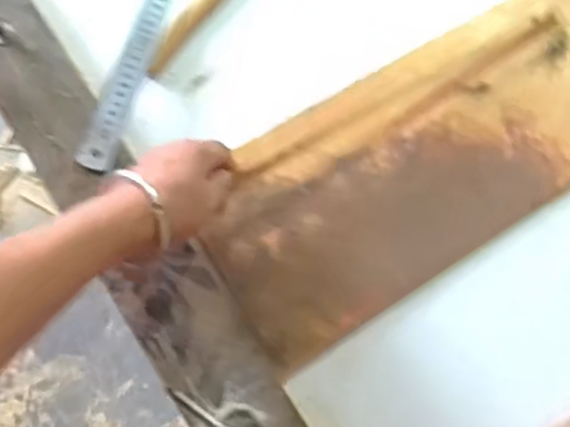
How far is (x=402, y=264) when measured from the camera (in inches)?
26.68

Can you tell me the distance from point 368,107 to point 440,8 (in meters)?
0.173

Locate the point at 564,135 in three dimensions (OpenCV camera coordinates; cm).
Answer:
(26.0, -7.3, 70.2)

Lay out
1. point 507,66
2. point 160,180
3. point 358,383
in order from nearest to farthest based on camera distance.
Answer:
1. point 160,180
2. point 358,383
3. point 507,66

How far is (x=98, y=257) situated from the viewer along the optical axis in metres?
0.477

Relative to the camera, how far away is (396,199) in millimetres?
692

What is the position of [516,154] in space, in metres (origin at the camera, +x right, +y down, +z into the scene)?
(0.214, -0.054, 0.699)

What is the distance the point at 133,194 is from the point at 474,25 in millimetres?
388

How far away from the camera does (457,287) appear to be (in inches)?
26.47

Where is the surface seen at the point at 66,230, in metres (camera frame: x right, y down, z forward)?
(-0.128, 0.010, 0.447)

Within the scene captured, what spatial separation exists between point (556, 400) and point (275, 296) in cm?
26.1

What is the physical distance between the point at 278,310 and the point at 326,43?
29.1 centimetres

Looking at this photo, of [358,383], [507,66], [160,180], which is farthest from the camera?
[507,66]

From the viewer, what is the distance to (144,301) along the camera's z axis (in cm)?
63.1

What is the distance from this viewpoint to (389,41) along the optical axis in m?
0.787

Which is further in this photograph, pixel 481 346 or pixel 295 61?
pixel 295 61

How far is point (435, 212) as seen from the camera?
2.272 ft

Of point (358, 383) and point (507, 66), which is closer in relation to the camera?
point (358, 383)

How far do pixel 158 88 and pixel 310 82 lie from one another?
157 millimetres

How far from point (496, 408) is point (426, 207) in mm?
184

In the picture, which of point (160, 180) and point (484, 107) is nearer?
point (160, 180)

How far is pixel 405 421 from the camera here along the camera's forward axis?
65.4cm

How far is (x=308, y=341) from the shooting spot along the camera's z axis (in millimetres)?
654
